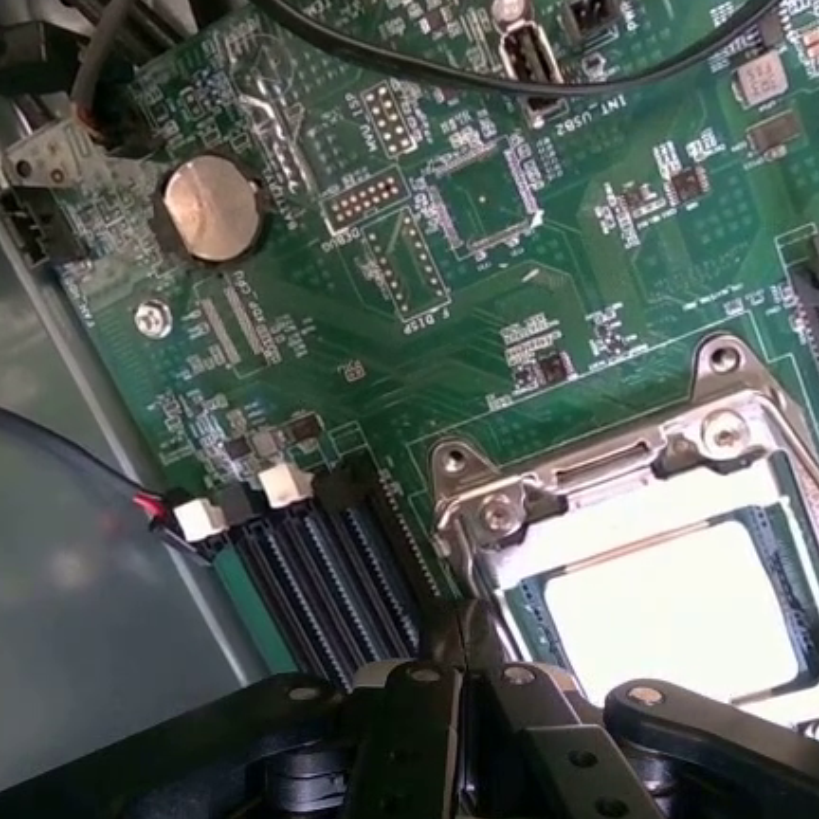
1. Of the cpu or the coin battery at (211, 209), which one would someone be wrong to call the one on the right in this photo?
The coin battery
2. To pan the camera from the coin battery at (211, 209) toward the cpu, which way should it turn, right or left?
Right
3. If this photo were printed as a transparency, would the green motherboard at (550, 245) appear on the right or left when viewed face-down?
Left
